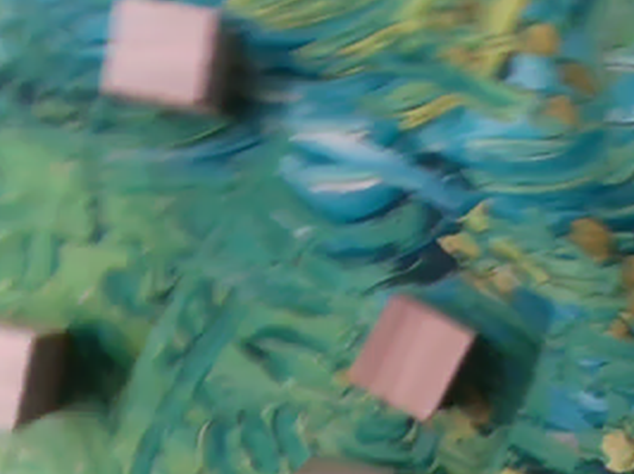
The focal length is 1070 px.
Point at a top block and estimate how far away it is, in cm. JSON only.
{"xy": [163, 58], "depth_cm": 32.9}
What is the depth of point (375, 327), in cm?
31.9
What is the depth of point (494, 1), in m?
0.346
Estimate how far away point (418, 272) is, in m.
0.345
